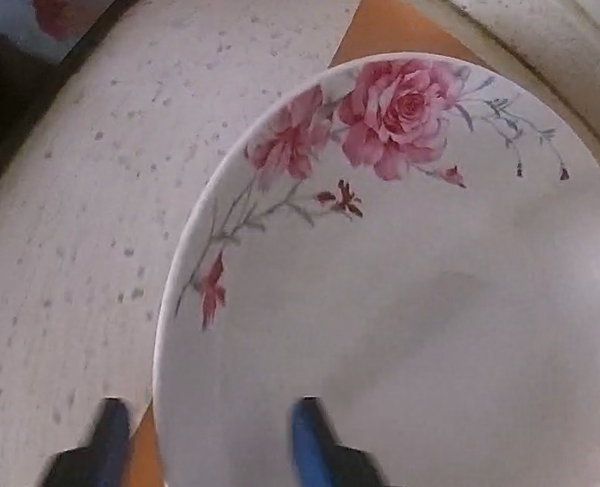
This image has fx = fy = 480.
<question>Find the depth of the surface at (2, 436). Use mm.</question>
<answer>About 118 mm</answer>
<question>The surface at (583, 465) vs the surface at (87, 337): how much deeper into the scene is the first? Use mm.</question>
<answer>About 27 mm</answer>
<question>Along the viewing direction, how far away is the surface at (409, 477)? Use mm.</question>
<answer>About 147 mm</answer>
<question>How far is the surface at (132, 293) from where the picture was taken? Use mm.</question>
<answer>About 141 mm</answer>
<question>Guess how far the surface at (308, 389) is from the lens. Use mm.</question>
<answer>About 138 mm</answer>
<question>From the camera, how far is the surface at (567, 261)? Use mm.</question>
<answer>About 165 mm</answer>
